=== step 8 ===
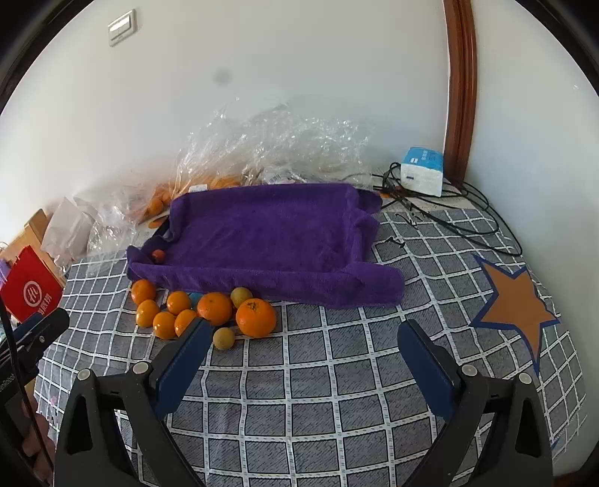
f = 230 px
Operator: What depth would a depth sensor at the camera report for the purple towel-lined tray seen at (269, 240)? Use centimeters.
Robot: 33.7
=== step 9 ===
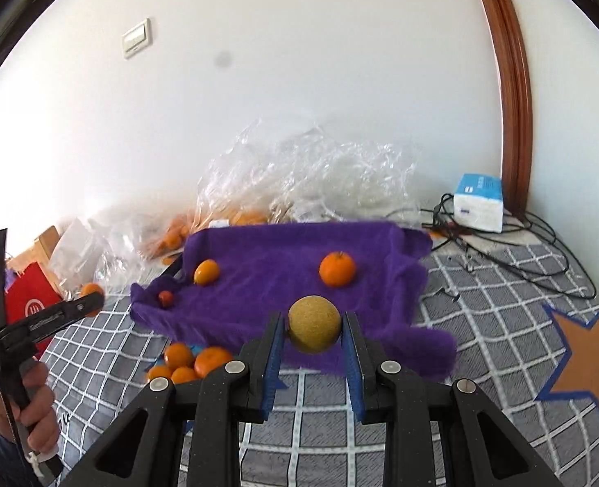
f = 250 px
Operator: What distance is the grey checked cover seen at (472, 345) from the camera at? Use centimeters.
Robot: 17.6
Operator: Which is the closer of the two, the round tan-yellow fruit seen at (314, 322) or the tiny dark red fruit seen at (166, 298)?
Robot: round tan-yellow fruit
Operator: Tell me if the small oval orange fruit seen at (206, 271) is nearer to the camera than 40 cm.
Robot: Yes
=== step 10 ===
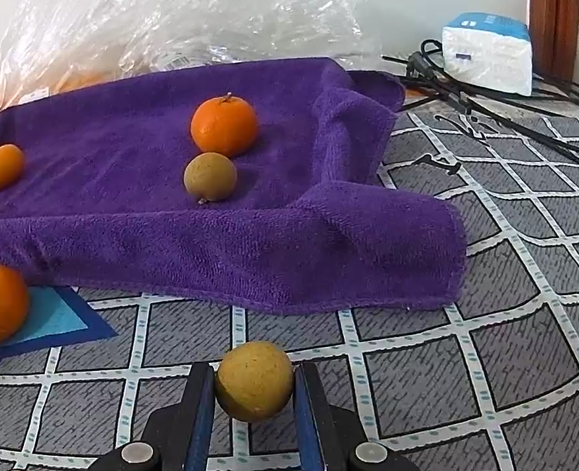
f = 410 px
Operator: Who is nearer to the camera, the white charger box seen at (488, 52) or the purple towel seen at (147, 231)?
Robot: purple towel
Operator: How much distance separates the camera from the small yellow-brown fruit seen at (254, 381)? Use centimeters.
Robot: 10.3
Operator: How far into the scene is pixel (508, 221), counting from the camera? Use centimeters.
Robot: 18.2
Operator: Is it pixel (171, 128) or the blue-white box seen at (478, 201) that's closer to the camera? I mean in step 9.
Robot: blue-white box seen at (478, 201)
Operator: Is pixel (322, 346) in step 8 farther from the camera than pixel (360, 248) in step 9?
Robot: No
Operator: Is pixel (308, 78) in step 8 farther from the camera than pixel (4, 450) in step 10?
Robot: Yes
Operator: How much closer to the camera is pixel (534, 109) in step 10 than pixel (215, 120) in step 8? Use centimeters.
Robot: 5.0
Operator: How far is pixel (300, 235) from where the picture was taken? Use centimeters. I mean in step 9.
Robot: 38.3
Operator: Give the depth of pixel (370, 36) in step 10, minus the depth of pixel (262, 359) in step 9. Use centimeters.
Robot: 29.4
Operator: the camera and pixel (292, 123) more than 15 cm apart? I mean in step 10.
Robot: Yes
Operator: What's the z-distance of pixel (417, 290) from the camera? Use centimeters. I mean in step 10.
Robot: 15.4
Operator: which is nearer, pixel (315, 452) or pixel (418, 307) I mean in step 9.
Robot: pixel (315, 452)
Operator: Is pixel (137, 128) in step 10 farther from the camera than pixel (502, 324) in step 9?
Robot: Yes
